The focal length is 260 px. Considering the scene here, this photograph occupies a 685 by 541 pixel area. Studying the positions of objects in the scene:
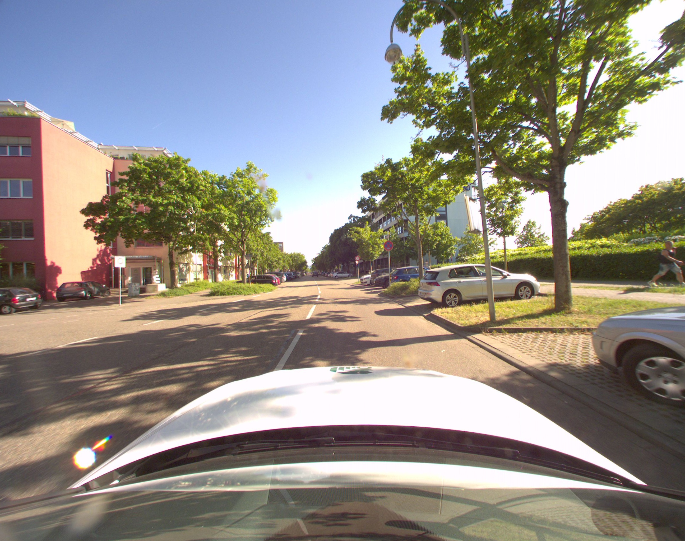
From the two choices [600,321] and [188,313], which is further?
[188,313]

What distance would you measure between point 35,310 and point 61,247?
10736 millimetres

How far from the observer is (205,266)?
123 feet

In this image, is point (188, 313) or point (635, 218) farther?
point (635, 218)

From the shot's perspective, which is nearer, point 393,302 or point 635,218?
point 393,302

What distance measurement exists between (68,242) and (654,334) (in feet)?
116

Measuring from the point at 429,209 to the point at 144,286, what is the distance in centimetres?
3088

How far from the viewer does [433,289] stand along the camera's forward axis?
9025mm

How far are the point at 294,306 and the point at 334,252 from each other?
5089cm

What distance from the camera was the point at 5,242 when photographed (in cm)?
2086

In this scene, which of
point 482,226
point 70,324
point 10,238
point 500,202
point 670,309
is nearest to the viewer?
point 670,309

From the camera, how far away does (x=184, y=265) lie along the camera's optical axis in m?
32.5

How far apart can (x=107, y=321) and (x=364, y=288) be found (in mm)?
15482

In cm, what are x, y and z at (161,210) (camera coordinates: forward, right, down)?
(1756, -1272, -392)

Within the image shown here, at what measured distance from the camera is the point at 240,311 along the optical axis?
34.7ft

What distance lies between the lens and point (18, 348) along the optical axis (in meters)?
6.18

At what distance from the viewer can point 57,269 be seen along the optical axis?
2205 centimetres

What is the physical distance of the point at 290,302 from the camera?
1291cm

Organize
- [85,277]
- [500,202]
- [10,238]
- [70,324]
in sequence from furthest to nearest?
[85,277]
[10,238]
[500,202]
[70,324]

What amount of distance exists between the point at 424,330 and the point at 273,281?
70.9ft

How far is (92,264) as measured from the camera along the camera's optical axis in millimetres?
25749

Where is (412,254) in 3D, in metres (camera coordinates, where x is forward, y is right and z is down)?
(45.68, 11.71, -2.51)

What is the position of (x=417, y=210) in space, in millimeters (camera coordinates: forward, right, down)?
(15078, 4125, -3377)
